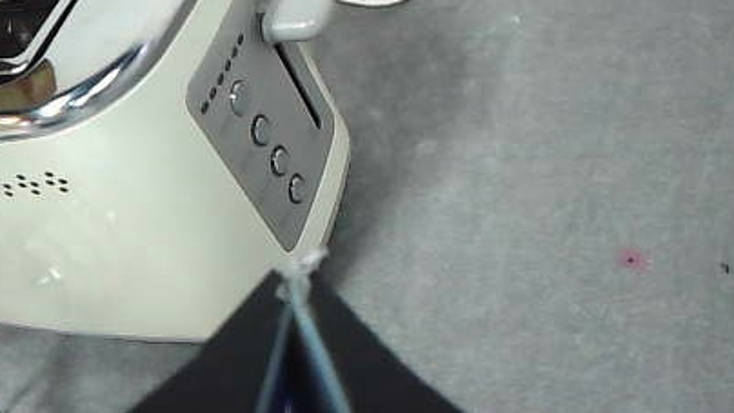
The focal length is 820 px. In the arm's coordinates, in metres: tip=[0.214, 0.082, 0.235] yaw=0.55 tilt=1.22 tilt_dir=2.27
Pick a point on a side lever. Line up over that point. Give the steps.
Side lever: at (297, 15)
Going straight down, the gripper lands: below the picture
Offset right in the picture: about -0.036 m
Offset up in the picture: about 0.200 m
Picture right, in the arm's axes = (cos(yaw), sin(yaw)) = (cos(0.55), sin(0.55)) = (0.853, 0.523)
Picture up, in the arm's axes = (-sin(yaw), cos(yaw)) = (-0.523, 0.853)
Move = offset right * picture right + offset up * picture up = -0.036 * (0.853, 0.523) + 0.200 * (-0.523, 0.853) = (-0.135, 0.152) m
Goal = tip + move = (0.214, 0.082) + (-0.135, 0.152) = (0.079, 0.234) m
Length of the move = sqrt((-0.135)^2 + 0.152^2) = 0.203 m
Lined up already (within 0.02 m)? 0.203 >= 0.02, so no
